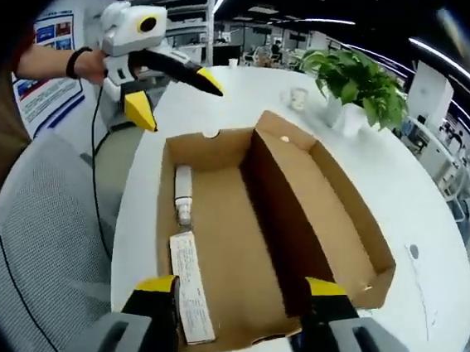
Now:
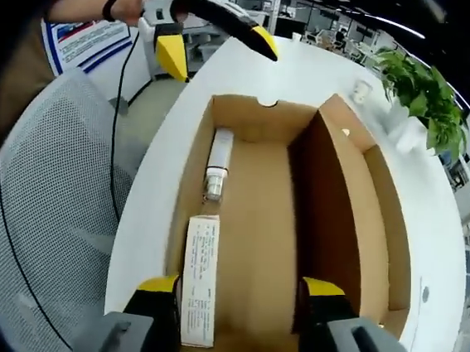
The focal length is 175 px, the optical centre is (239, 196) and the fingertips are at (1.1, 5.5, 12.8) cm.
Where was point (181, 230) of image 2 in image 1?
[165, 253]
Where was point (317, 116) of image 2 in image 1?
[255, 134]
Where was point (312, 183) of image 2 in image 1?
[264, 190]
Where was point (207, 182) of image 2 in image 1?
[178, 211]
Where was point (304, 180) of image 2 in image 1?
[259, 191]
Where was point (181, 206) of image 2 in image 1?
[161, 236]
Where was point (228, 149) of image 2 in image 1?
[189, 180]
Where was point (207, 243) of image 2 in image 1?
[188, 254]
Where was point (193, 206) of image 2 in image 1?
[171, 233]
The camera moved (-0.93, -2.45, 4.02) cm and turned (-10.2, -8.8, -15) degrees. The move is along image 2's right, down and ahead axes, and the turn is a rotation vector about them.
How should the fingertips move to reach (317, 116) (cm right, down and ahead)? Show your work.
In image 1: (255, 134)
Lens distortion: too large to triangulate
Depth by eye: about 21.1 cm
Right of the camera: about 11.0 cm
Down from the camera: about -11.4 cm
Offset = (right, down, depth) - fingertips = (11.0, -11.4, 21.1) - (1.1, 5.5, 12.8) = (9.9, -16.9, 8.3) cm
Between the fingers? no
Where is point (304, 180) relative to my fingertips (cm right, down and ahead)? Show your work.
In image 1: (259, 191)
Lens distortion: too large to triangulate
Depth by eye: about 24.0 cm
Right of the camera: about 9.3 cm
Down from the camera: about -2.4 cm
Offset = (right, down, depth) - fingertips = (9.3, -2.4, 24.0) - (1.1, 5.5, 12.8) = (8.2, -7.9, 11.2) cm
Between the fingers? no
